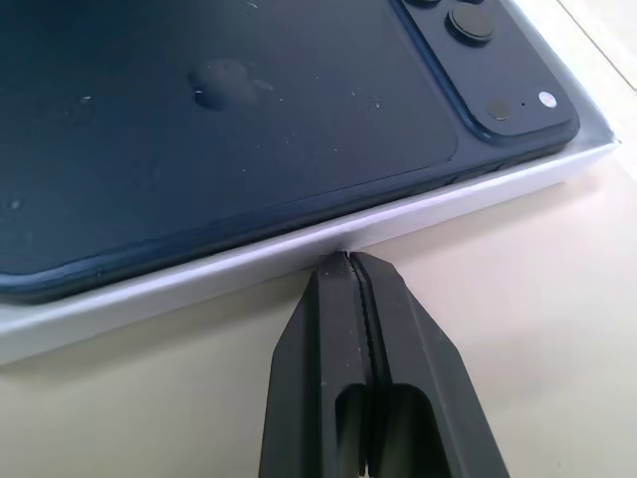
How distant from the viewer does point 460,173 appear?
99mm

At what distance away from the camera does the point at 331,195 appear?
0.086 metres

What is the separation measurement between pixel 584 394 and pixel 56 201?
0.136 m

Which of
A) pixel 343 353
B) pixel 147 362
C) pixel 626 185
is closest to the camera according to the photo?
pixel 343 353

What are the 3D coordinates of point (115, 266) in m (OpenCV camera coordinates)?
(-0.036, 0.005, 0.072)

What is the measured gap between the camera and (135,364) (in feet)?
0.293

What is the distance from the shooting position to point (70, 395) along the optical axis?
85 millimetres

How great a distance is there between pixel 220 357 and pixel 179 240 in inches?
1.32

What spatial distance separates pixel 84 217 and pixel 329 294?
48mm

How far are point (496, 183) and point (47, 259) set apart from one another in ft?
0.345

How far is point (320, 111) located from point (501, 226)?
0.234ft

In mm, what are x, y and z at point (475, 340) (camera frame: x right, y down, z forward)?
(45, 28, 108)

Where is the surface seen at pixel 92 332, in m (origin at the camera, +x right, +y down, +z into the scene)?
(-0.047, 0.020, 0.083)

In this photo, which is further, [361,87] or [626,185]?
[626,185]

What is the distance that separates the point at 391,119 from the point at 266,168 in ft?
0.118

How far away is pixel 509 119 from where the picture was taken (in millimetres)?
107

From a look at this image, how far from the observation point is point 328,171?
0.088 metres

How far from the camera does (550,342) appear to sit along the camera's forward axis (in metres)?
0.112

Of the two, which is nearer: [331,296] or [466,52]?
[331,296]

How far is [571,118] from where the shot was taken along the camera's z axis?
114mm

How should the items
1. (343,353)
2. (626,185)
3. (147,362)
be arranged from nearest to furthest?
(343,353) < (147,362) < (626,185)

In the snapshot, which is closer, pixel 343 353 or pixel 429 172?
pixel 343 353

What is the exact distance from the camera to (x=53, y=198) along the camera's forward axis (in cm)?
7.3
